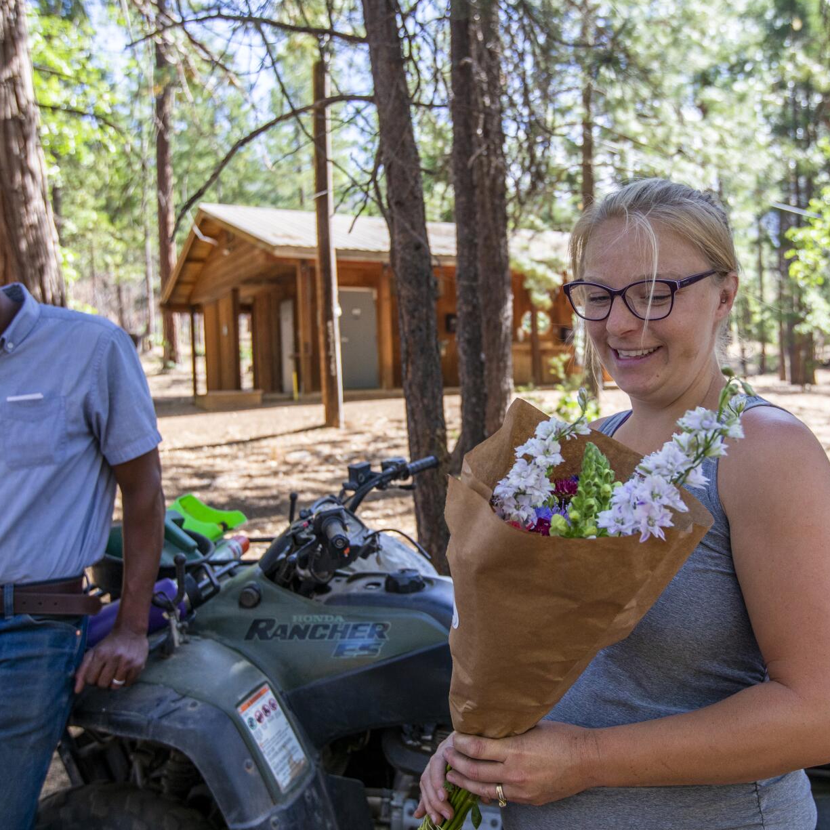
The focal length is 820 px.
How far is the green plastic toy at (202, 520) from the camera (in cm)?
296.1
